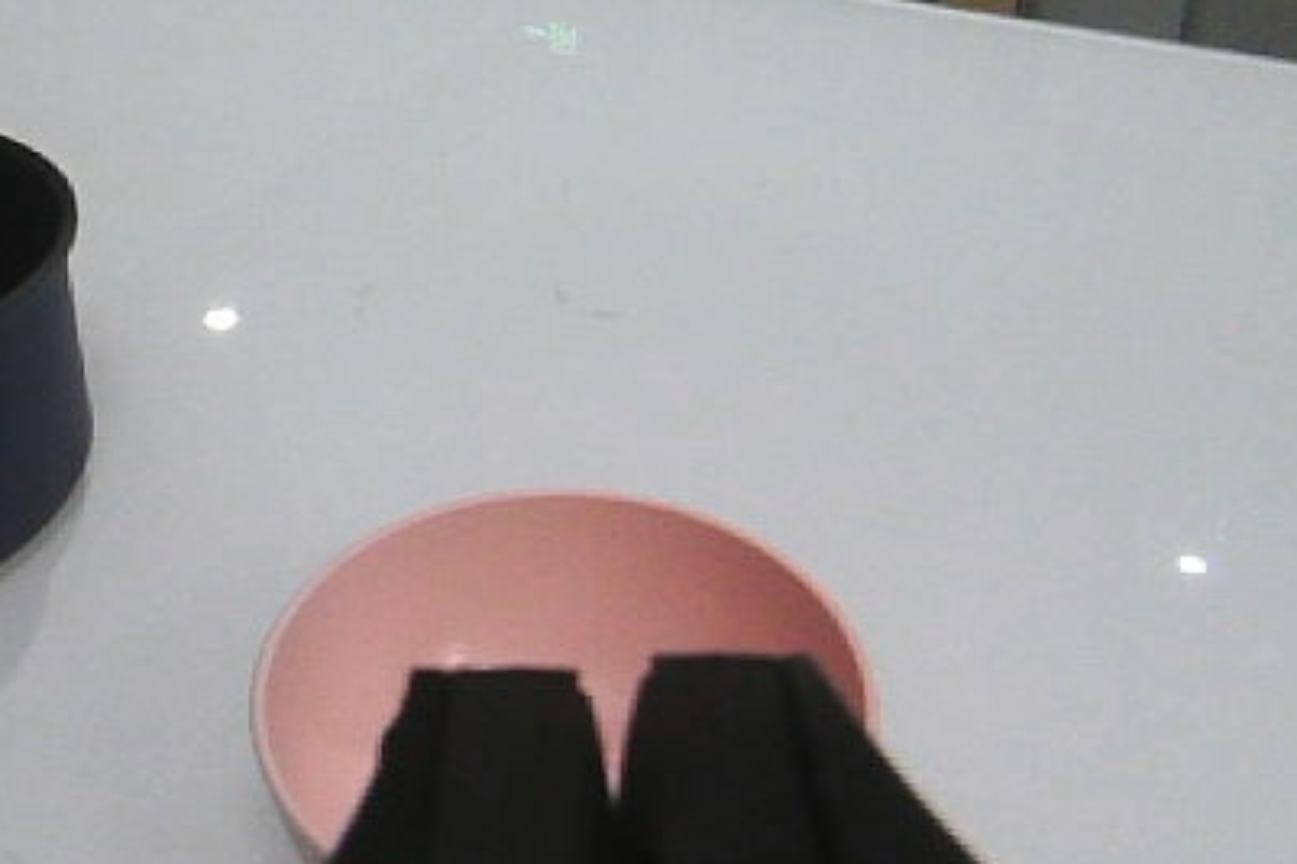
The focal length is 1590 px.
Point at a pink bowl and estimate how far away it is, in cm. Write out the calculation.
Position in the image: (525, 584)
Edges: (254, 715), (806, 576)
Apparent size = √((806 − 254)² + (715 − 576)²) = 569 px
Physical size ≈ 13.4 cm
Distance from the camera = focal length × physical size / apparent size = 1590 × 13.4 / 569 = 37.4 cm
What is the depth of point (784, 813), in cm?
9.5
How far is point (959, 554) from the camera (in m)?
0.478
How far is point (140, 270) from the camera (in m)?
0.608
